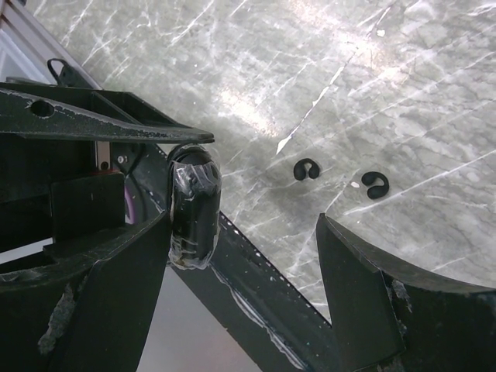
If you want to line up with the case @ column 193, row 205, is it a left or a right move? Return JSON.
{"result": "left"}

